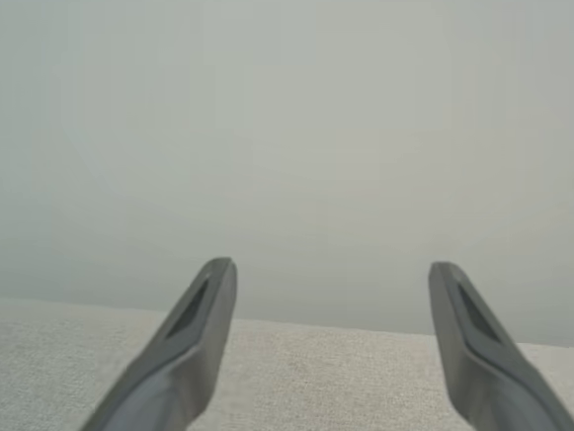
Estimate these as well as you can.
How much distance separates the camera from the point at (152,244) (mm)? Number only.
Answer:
735
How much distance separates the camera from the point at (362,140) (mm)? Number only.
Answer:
592
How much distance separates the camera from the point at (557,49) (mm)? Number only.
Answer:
501
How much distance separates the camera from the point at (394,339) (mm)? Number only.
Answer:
469
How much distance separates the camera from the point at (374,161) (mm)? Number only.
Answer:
599
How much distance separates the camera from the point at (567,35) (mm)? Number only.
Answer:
493
